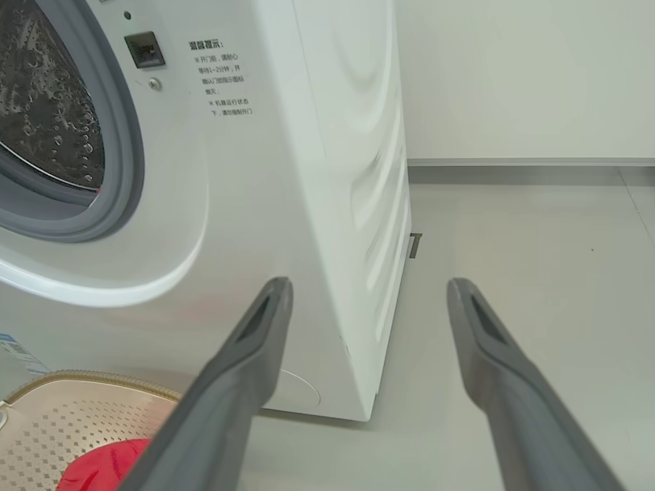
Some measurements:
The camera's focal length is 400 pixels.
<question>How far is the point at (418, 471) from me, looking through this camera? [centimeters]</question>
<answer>Around 47.4 cm.</answer>
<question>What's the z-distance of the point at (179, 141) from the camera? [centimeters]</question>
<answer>Around 32.9 cm.</answer>
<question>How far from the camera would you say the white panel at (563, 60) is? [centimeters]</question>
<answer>Around 76.6 cm.</answer>
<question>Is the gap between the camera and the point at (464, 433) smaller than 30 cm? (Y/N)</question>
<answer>N.</answer>
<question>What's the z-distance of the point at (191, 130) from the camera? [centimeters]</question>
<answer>Around 31.7 cm.</answer>
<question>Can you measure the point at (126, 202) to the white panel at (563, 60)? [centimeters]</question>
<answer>Around 81.6 cm.</answer>
